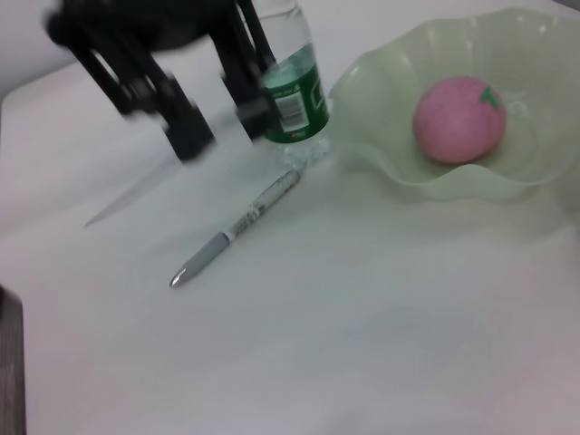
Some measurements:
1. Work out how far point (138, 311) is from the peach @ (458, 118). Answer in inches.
about 10.4 in
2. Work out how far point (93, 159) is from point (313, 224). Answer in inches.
about 11.0 in
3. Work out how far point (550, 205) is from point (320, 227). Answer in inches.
about 6.2 in
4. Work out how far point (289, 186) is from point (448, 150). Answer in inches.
about 5.1 in
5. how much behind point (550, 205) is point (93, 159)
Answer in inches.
about 8.0 in
